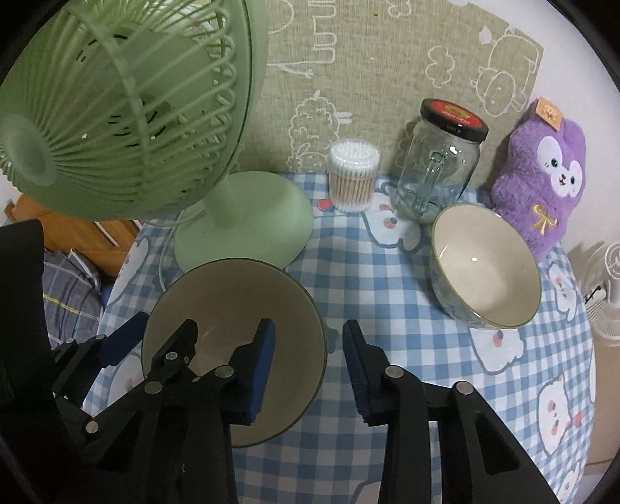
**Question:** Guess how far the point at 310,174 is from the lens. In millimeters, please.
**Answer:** 315 millimeters

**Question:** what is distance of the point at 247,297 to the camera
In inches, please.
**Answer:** 6.6 inches

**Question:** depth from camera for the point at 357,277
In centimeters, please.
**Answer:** 23.2 centimeters

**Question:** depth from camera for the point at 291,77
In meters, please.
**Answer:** 0.204 meters

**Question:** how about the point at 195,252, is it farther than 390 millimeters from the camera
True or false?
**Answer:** false

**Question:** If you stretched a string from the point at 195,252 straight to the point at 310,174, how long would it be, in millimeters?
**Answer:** 185 millimeters

